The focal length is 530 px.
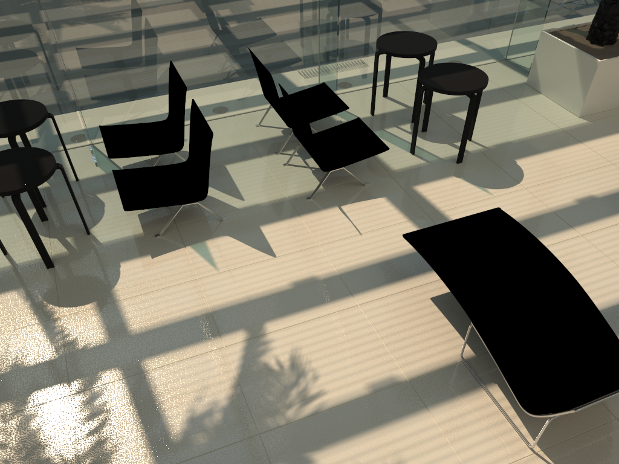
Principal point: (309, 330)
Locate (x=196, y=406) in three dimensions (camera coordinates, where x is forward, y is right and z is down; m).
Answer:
(3.67, -0.79, 0.53)

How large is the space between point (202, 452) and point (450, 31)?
6.23 meters

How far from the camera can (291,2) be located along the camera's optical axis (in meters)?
5.78

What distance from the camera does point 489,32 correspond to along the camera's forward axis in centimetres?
699

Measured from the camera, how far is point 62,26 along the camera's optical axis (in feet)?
16.9

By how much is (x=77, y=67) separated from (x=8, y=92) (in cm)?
73

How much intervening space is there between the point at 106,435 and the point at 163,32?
4.31 metres

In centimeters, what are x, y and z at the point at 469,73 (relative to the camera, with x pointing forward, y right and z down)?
(536, 163, -261)

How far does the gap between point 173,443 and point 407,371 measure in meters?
1.71

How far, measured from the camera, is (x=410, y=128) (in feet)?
20.3

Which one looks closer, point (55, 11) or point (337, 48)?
point (55, 11)

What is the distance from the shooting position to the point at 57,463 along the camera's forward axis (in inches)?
134

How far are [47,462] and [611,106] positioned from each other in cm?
707

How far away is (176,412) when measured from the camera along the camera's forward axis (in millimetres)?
3636

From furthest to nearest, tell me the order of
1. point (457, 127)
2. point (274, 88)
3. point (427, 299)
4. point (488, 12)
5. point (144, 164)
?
point (488, 12) → point (457, 127) → point (144, 164) → point (274, 88) → point (427, 299)

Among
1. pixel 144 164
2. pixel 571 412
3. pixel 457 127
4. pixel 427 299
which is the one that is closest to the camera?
pixel 571 412

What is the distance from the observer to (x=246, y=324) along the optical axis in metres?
4.17

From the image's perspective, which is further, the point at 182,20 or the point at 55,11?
the point at 182,20

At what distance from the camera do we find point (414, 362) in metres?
3.90

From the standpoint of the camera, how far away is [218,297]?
4.37 m

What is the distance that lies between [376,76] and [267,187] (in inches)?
77.6

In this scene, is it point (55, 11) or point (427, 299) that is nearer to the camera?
point (427, 299)

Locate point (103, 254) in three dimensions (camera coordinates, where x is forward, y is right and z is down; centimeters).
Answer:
(476, -186, -69)
